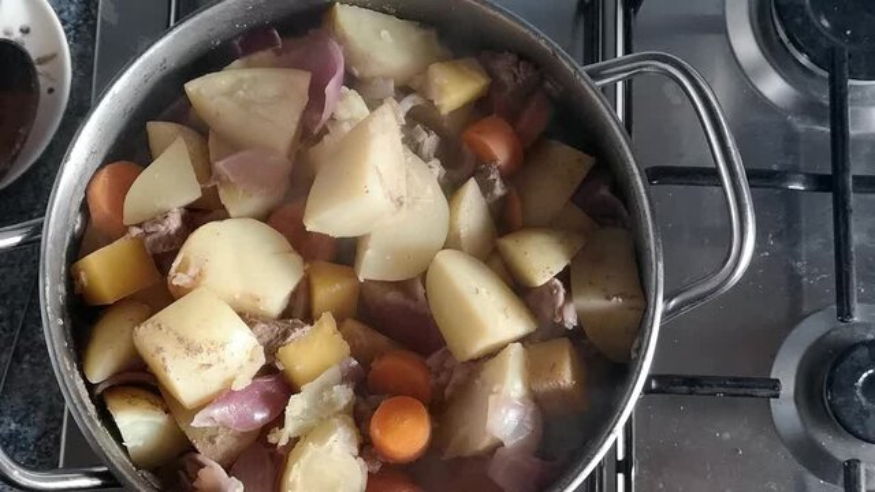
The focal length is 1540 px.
gripper opening for the onion piece located at (x=320, y=71) ... 27 mm.
direct distance the peeled potato located at (x=238, y=265)–the pot handle located at (x=722, y=167) ... 205 mm.
